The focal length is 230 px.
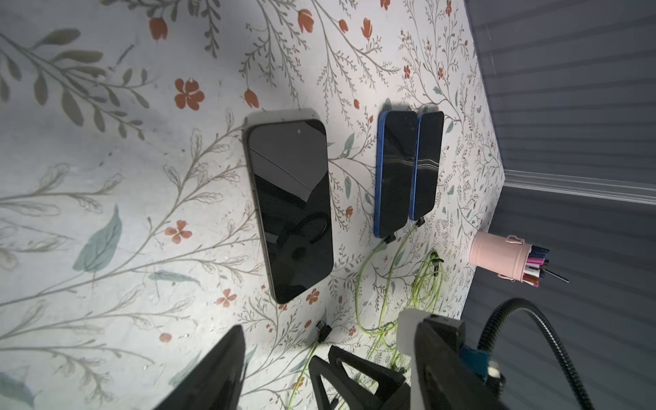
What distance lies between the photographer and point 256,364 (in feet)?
0.69

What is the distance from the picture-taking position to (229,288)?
0.18 metres

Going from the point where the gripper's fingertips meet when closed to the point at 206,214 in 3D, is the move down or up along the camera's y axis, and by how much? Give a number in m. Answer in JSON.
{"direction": "up", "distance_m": 0.044}

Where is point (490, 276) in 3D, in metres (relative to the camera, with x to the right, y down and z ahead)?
(0.511, 0.211, 0.719)

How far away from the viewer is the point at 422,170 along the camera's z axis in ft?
1.11

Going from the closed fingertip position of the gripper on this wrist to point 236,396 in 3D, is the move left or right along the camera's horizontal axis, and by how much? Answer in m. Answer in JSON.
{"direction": "left", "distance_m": 0.035}

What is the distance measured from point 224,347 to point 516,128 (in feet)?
2.48

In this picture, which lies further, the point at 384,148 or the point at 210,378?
the point at 384,148

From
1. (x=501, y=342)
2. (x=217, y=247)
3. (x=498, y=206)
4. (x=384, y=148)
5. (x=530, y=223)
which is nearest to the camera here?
(x=217, y=247)

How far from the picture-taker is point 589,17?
1.097 ft

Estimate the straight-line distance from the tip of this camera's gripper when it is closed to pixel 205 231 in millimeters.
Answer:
110

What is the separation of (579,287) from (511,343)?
8.67 inches

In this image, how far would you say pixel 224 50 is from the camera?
5.70 inches

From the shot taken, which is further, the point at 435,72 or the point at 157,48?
the point at 435,72

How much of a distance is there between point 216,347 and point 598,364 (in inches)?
34.35

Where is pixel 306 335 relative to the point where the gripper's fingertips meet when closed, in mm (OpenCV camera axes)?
(-22, 83, 155)

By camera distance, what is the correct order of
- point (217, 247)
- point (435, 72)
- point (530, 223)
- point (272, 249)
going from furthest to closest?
point (530, 223) → point (435, 72) → point (272, 249) → point (217, 247)

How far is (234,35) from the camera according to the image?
0.15 m

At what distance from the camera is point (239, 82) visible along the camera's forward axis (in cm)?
15.4

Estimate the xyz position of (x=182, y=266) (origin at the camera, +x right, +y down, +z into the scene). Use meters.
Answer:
(-0.097, 0.039, 0.153)

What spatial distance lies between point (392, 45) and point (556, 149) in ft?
2.02

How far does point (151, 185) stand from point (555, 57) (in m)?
0.61

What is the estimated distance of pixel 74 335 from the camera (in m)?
0.12

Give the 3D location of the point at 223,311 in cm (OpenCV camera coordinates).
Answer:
(-8.1, 7.8, 17.9)

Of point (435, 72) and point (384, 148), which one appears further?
point (435, 72)

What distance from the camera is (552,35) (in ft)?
1.23

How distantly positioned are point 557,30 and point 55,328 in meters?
0.65
